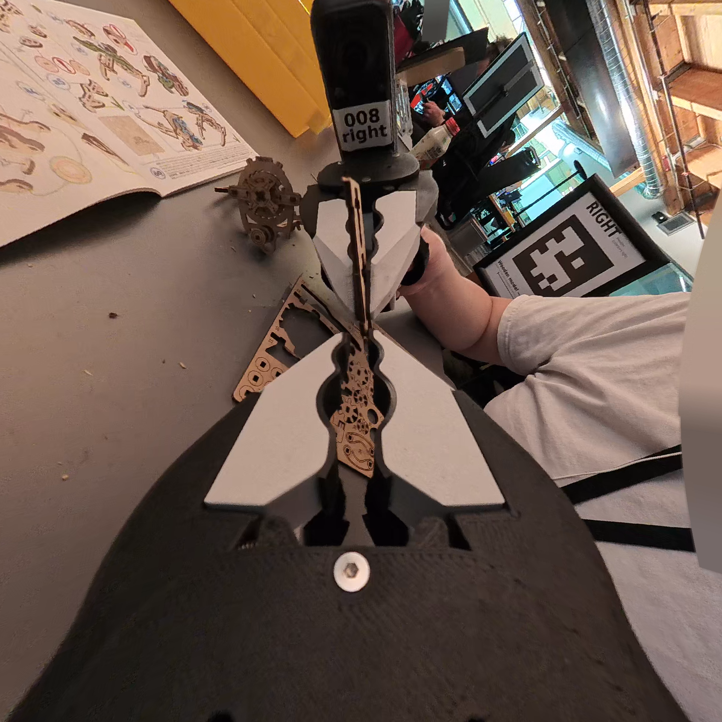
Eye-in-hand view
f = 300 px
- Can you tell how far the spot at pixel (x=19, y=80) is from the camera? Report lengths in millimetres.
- Approximately 155 millimetres.
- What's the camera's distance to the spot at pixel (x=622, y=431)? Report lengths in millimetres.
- Approximately 276 millimetres.
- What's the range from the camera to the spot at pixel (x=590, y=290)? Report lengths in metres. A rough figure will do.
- Approximately 0.67 metres.
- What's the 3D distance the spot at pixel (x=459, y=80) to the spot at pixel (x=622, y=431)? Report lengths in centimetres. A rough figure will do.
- Approximately 290 centimetres.
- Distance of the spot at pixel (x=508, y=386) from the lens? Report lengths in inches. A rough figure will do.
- Approximately 44 inches.
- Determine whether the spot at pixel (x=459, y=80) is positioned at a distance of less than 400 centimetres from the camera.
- Yes.
